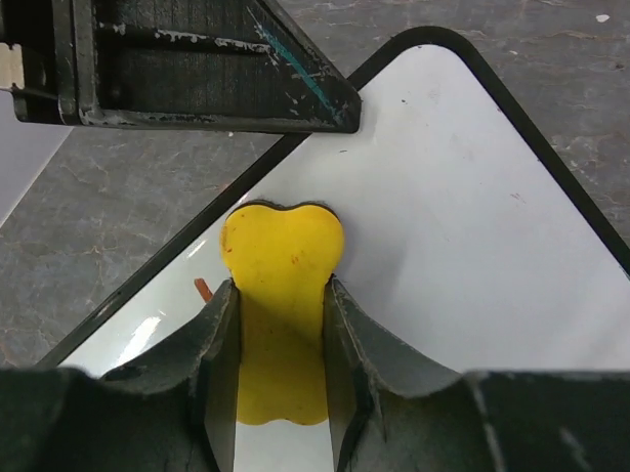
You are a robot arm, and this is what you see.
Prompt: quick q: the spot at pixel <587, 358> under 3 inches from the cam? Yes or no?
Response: no

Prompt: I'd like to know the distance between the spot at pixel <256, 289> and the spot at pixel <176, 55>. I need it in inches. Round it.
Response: 3 inches

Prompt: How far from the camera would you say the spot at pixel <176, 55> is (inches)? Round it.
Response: 5 inches

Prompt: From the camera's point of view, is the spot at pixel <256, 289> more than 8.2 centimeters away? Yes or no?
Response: yes

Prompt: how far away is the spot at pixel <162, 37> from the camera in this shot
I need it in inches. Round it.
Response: 5 inches

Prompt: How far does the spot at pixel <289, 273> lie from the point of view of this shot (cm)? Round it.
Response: 13 centimeters

